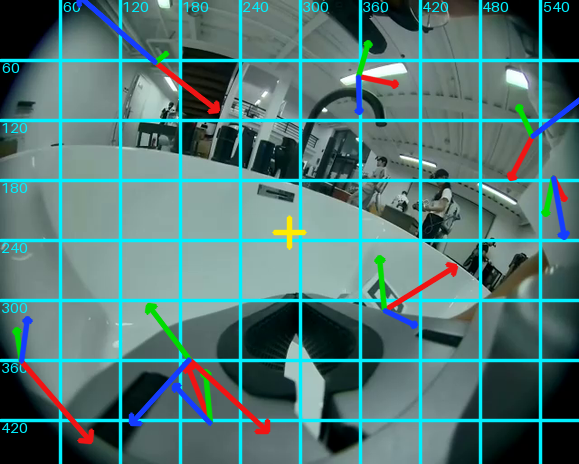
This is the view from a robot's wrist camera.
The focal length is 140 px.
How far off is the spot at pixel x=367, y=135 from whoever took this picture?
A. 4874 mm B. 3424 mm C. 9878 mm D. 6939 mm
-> B
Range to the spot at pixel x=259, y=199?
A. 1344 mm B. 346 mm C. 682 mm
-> B
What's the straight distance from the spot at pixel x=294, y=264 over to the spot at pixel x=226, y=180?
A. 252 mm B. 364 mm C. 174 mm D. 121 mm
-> B
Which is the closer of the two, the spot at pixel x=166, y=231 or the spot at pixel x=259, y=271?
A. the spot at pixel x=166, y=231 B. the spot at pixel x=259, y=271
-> A
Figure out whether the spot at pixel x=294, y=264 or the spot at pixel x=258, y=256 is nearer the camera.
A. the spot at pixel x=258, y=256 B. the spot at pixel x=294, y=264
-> A
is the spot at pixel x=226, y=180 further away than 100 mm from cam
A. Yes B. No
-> A
